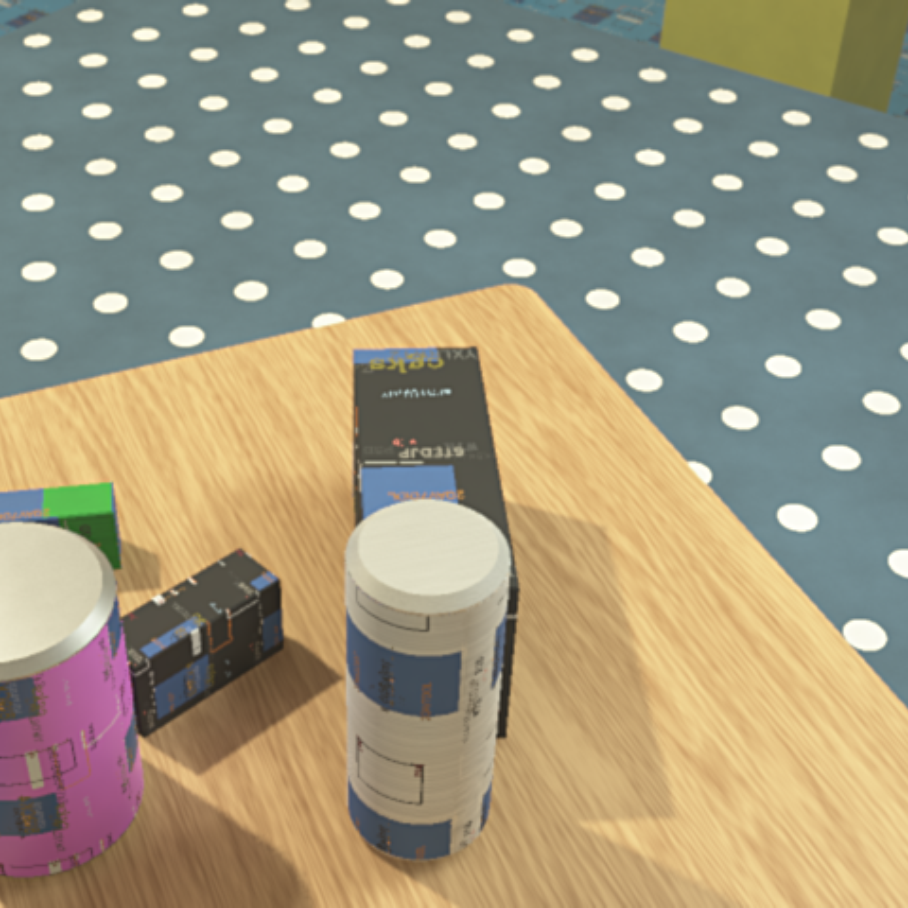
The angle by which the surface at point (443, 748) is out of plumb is 0°.
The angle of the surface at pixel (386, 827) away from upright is 0°.
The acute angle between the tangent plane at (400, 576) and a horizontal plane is 0°.
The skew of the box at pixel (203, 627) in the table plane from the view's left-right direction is 45°.
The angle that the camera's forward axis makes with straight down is 51°.
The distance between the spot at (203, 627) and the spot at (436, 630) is 5.6 inches.
